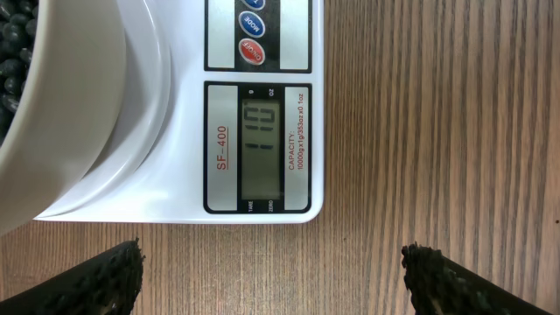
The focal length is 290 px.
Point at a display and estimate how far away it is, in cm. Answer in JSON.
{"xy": [259, 128], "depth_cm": 14.7}
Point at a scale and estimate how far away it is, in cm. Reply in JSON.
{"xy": [211, 158], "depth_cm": 14.6}
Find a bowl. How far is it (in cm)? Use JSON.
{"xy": [71, 101], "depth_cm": 7.9}
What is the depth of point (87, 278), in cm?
6.9
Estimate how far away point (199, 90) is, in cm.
14.5
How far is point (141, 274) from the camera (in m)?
0.097
